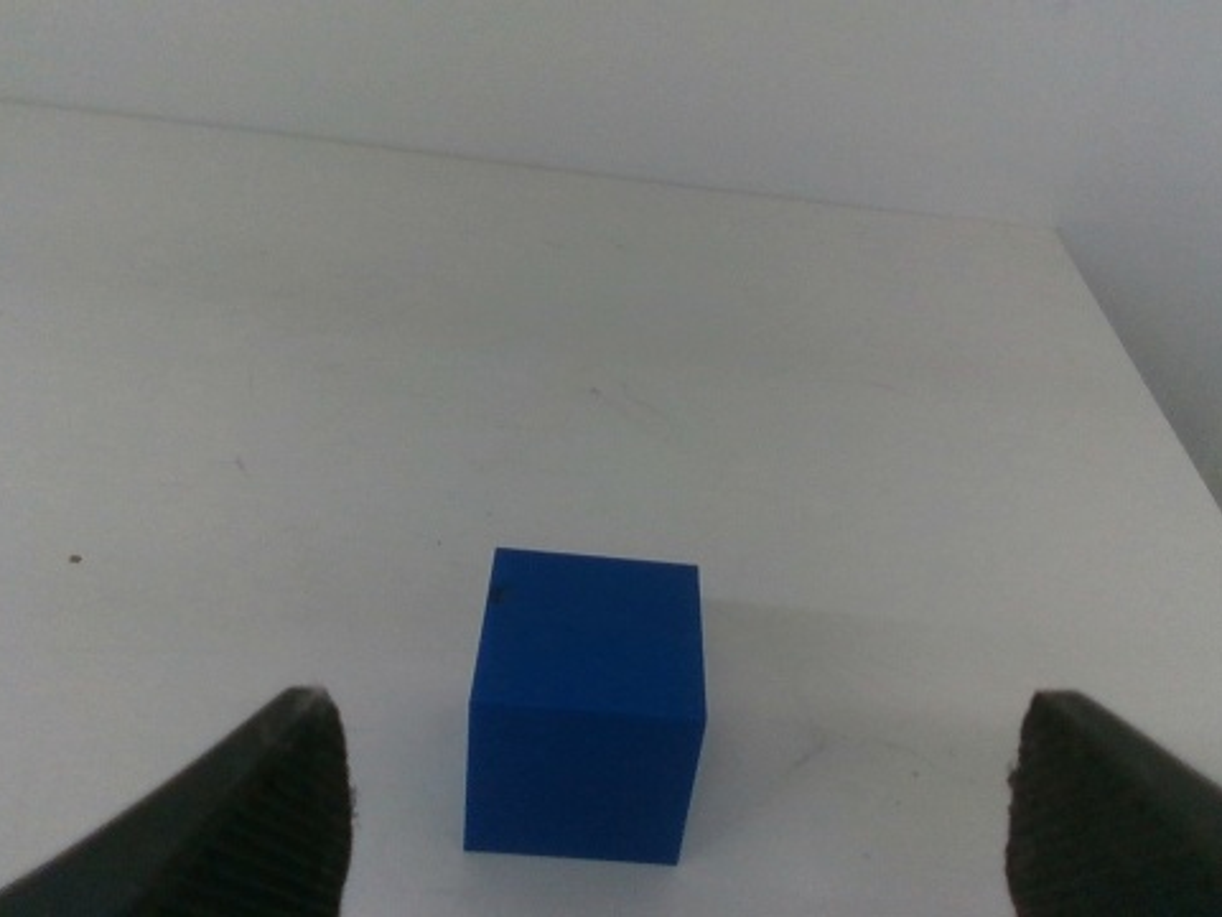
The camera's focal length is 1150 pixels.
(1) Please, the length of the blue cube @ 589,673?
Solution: Best guess, 6.8 centimeters.
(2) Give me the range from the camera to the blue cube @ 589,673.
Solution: Looks like 24.4 centimeters.
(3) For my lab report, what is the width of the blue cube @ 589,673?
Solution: Approximately 4.8 centimeters.
